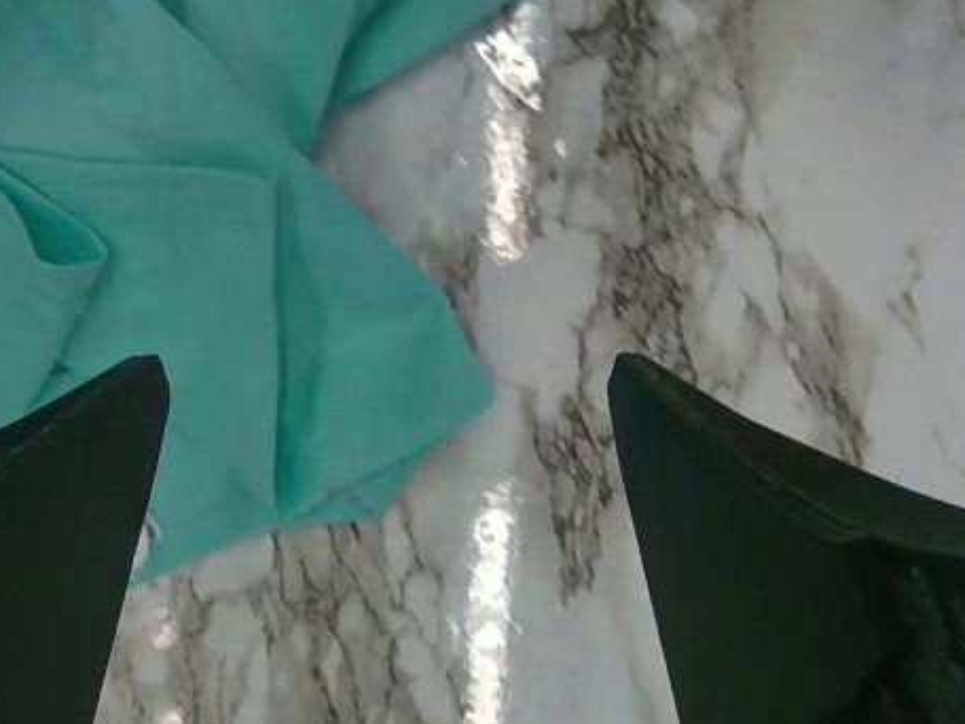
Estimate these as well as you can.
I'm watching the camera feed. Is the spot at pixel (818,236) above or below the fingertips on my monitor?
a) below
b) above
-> b
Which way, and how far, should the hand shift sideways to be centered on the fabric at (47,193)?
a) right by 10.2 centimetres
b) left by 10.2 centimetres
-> b
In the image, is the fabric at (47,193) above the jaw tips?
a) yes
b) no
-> a
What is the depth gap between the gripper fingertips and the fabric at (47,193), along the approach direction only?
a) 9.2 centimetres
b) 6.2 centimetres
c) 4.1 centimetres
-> a
